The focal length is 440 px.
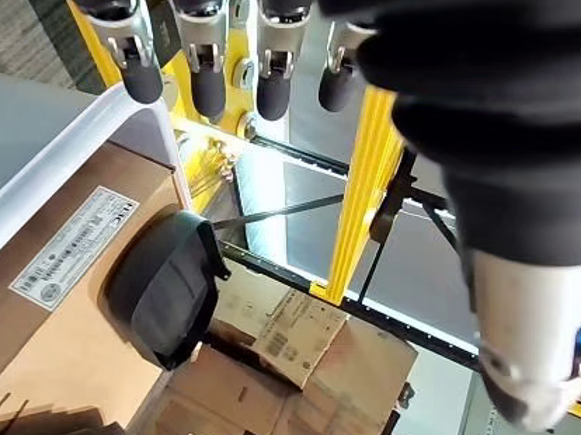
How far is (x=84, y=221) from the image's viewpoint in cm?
39.6

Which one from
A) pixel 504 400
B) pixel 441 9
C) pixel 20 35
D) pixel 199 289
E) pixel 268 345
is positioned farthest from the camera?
pixel 268 345

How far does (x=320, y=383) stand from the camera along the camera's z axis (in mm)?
1717

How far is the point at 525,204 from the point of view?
77mm

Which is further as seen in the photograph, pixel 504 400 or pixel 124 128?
pixel 124 128

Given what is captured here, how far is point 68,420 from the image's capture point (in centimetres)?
43.2

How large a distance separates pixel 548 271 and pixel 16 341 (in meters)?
0.376

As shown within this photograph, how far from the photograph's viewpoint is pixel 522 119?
81mm

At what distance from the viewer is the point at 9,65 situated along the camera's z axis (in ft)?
2.511

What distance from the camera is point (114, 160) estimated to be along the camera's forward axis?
1.428ft

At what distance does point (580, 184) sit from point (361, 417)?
1811 millimetres

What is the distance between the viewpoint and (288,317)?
1763 mm

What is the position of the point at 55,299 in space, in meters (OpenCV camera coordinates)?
(-0.202, 0.071, 0.357)

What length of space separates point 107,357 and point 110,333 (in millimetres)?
34

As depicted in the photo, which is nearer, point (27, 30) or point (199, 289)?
point (199, 289)

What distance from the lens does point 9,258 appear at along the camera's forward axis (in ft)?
1.195

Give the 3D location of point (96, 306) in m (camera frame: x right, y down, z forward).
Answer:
(-0.188, 0.086, 0.405)

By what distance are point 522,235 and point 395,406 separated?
181.8 centimetres

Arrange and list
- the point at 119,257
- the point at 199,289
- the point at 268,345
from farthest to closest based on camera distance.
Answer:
1. the point at 268,345
2. the point at 199,289
3. the point at 119,257

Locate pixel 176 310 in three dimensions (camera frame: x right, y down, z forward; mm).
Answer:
(-137, 111, 505)

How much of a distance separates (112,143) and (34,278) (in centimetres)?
15.9

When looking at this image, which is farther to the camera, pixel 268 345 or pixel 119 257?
pixel 268 345

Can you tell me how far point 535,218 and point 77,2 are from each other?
0.108 meters
